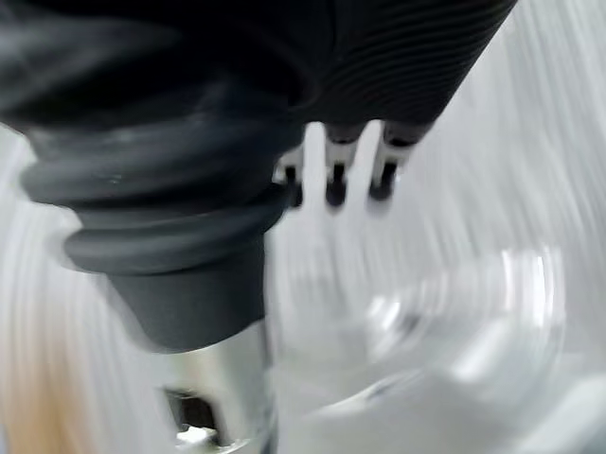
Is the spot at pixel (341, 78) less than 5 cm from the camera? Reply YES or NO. NO.
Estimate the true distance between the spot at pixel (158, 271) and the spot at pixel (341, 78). Approx. 6 cm.
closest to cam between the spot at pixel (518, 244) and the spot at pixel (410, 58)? The spot at pixel (410, 58).
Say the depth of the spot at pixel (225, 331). Approx. 8 cm.
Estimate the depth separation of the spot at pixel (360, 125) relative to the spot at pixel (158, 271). Approx. 3 cm.
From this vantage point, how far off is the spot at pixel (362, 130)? Approx. 11 cm.
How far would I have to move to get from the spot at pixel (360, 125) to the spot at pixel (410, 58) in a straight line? Approx. 3 cm.
